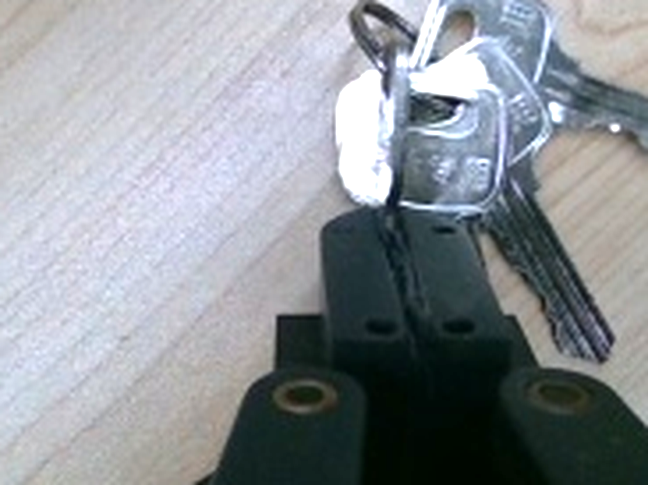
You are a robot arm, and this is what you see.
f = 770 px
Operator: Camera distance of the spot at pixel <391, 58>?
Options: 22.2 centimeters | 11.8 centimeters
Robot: 11.8 centimeters
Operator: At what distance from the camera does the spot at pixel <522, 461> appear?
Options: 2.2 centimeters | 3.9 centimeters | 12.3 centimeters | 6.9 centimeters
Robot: 6.9 centimeters
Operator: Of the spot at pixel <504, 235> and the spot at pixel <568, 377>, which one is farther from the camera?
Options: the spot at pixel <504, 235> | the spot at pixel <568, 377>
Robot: the spot at pixel <504, 235>
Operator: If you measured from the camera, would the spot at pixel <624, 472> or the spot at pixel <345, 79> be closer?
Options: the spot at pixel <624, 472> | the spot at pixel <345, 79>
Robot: the spot at pixel <624, 472>
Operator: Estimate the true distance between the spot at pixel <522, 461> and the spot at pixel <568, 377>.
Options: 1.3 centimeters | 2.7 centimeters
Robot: 1.3 centimeters
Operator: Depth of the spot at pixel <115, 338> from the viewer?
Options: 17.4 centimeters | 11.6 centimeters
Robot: 11.6 centimeters
